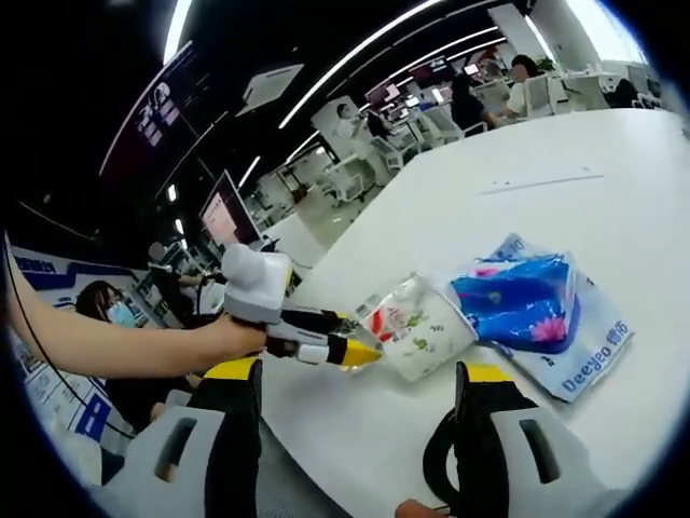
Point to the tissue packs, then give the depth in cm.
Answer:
[534, 304], 16.8 cm

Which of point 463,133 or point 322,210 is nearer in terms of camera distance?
point 463,133

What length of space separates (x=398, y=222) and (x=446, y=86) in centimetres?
306.9

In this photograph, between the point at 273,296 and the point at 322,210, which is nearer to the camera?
the point at 273,296

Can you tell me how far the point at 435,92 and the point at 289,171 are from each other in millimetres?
3579

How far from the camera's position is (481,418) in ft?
0.201

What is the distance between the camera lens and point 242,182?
15.102 ft

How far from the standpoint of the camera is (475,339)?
0.194m

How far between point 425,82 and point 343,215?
272.9 centimetres

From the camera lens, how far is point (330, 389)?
0.280 metres

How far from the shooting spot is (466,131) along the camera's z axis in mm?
1767

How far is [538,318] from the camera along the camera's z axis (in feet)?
0.515

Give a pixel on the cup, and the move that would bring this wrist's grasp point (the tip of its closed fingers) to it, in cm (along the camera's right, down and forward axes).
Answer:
[428, 330], offset (5.6, 0.7, 6.8)

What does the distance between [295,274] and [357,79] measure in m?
5.447

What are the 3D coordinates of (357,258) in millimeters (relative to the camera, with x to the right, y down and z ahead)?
(6, -11, 546)

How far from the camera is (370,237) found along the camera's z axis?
600 mm

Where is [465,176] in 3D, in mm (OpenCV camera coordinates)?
(303, -239, 541)

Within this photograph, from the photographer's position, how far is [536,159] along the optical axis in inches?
15.00

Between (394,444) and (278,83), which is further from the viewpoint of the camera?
(278,83)
